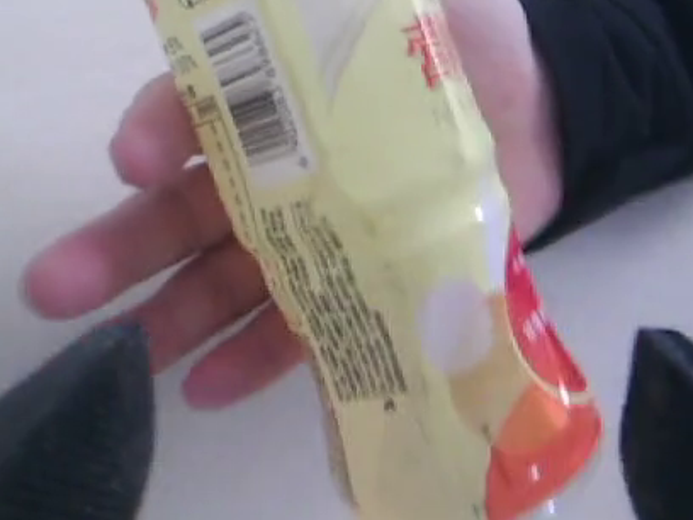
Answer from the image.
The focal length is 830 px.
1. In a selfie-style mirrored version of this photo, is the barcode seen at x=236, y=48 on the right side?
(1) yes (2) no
(1) yes
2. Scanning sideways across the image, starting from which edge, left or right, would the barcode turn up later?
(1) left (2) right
(2) right
